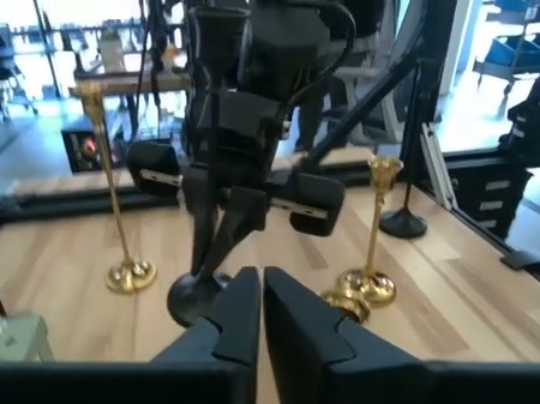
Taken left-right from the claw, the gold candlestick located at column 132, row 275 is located 14 centimetres left.
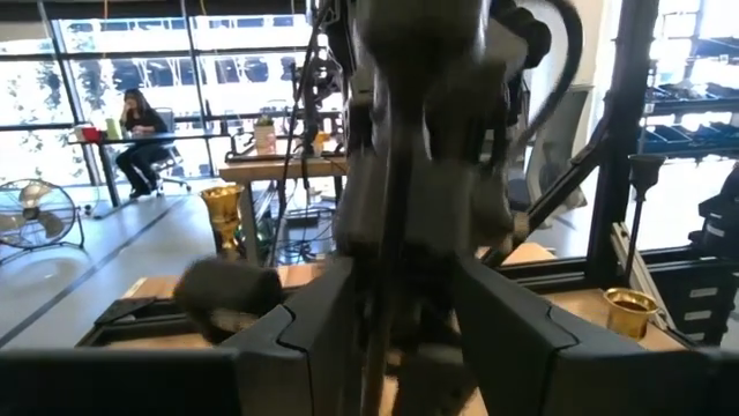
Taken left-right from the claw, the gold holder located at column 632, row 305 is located 18 centimetres right.
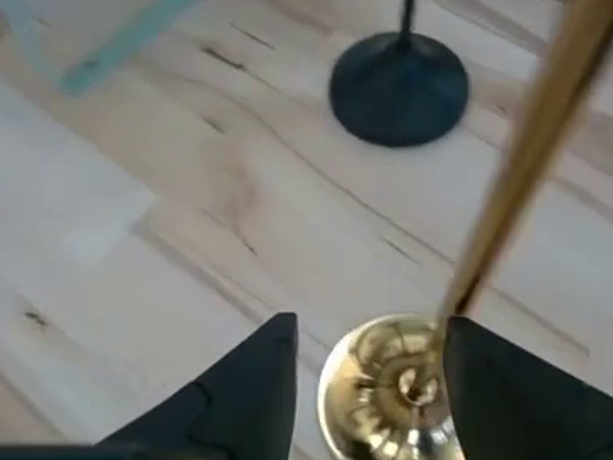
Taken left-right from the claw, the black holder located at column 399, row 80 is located 3 centimetres right.
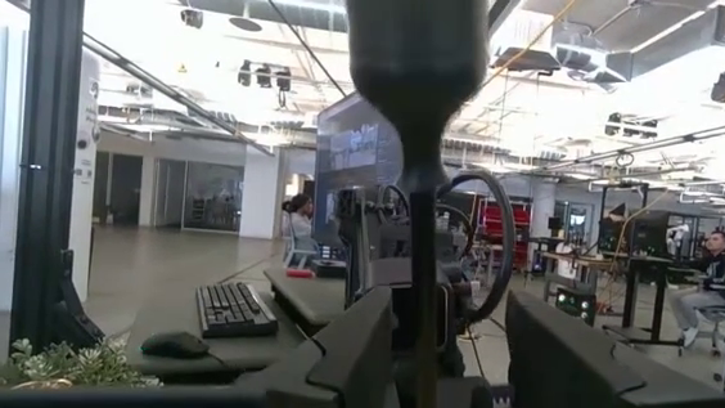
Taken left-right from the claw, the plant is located 33 centimetres left.
